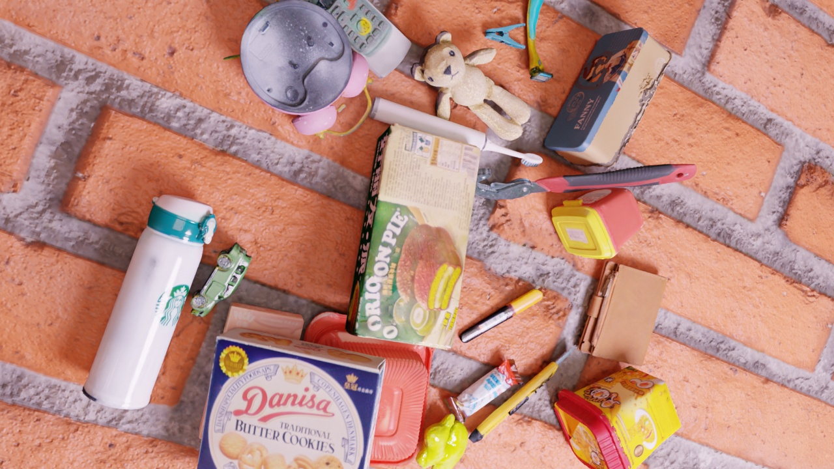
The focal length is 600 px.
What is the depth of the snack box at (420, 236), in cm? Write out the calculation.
Opposite edges: (429, 133), (399, 342)
Actual span across the view: about 24.2 cm
Span in pixels = sqrt((429 - 399)^2 + (342 - 133)^2) = 211 px
Depth = focal length * actual span / span in pixels = 600 * 24.2 / 211 = 68.8 cm
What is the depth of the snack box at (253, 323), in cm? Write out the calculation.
Opposite edges: (234, 303), (200, 439)
Actual span across the view: about 16.1 cm
Span in pixels = sqrt((234 - 200)^2 + (439 - 303)^2) = 140 px
Depth = focal length * actual span / span in pixels = 600 * 16.1 / 140 = 69.0 cm
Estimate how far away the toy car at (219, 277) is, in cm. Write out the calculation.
Opposite edges: (242, 247), (199, 316)
Actual span across the view: about 9.0 cm
Span in pixels = sqrt((242 - 199)^2 + (316 - 247)^2) = 81 px
Depth = focal length * actual span / span in pixels = 600 * 9.0 / 81 = 66.7 cm
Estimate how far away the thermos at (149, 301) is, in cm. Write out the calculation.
Opposite edges: (190, 199), (113, 408)
Actual span across the view: about 23.6 cm
Span in pixels = sqrt((190 - 113)^2 + (408 - 199)^2) = 223 px
Depth = focal length * actual span / span in pixels = 600 * 23.6 / 223 = 63.5 cm
